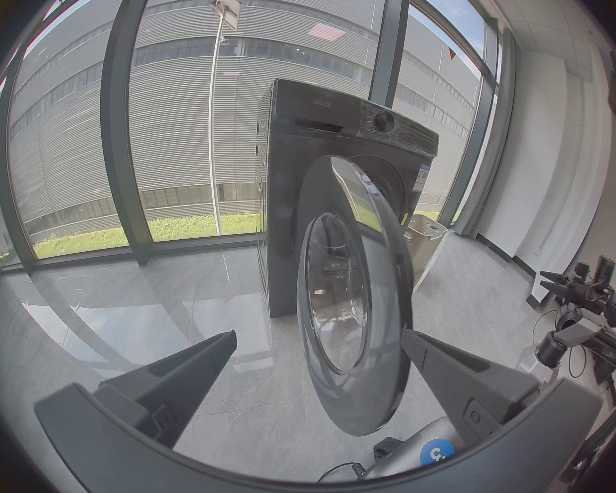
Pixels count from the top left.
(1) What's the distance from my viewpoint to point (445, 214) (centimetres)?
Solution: 182.6 centimetres
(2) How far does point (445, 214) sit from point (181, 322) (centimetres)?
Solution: 266.0 centimetres
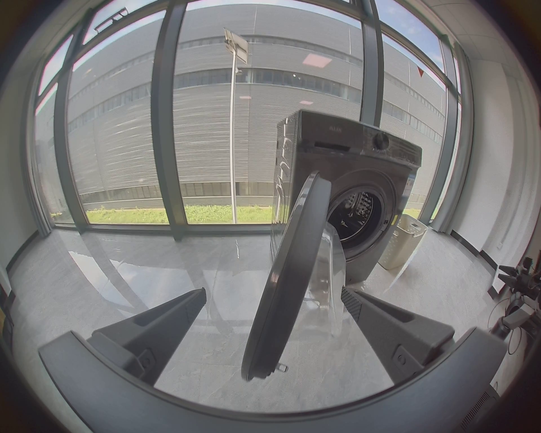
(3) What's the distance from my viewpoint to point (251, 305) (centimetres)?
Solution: 67.3 centimetres
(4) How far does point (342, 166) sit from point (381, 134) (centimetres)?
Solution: 18.7 centimetres
